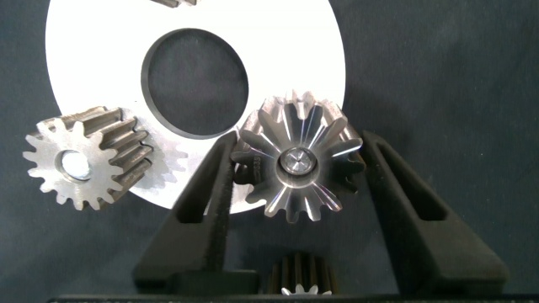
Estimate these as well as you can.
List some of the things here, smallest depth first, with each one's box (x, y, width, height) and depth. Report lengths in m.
- metal spur gear: [231, 93, 134, 129]; 0.103 m
- white round plate: [46, 0, 299, 209]; 0.123 m
- dark metal gear: [268, 252, 69, 43]; 0.152 m

